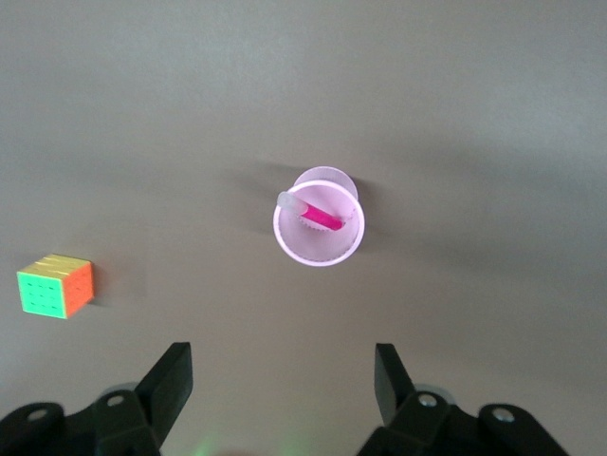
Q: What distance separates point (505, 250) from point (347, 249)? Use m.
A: Around 0.218 meters.
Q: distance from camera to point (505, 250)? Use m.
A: Roughly 0.452 meters from the viewpoint.
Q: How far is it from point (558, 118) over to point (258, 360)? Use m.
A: About 0.490 meters, straight-line.
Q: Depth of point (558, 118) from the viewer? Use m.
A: 0.396 meters, roughly.
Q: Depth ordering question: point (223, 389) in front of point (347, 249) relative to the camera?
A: no
